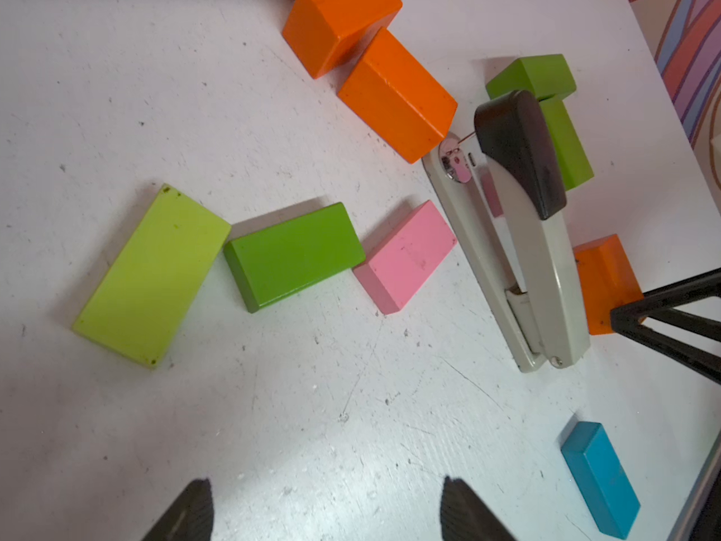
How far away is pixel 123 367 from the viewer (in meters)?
0.128

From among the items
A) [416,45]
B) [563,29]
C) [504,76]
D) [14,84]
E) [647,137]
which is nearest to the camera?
[14,84]

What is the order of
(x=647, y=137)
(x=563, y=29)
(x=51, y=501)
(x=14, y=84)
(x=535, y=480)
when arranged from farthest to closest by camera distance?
(x=647, y=137), (x=563, y=29), (x=535, y=480), (x=14, y=84), (x=51, y=501)

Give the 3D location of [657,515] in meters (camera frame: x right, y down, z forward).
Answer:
(0.215, 0.168, 0.288)

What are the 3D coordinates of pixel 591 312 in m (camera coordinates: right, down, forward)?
(0.164, 0.029, 0.285)

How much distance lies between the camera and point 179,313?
131 mm

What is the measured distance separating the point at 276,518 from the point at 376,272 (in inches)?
4.27

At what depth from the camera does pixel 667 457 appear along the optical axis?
0.313 metres

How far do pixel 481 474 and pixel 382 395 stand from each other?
7.5 centimetres

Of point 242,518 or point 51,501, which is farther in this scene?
point 242,518

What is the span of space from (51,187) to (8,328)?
0.163 feet

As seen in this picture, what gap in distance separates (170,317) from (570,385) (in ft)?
0.849

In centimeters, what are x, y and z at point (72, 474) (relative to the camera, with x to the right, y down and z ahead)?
(-9.6, 6.4, 11.3)

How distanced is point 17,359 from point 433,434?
181 millimetres

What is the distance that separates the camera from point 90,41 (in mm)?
149

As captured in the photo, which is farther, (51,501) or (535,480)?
(535,480)

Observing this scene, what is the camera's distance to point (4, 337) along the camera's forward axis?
11.2cm

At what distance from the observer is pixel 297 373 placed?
164mm

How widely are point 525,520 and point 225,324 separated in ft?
0.650

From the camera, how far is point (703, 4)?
0.506 m

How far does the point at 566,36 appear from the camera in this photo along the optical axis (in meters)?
0.388

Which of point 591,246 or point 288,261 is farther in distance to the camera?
point 591,246

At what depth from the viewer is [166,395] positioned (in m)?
0.134
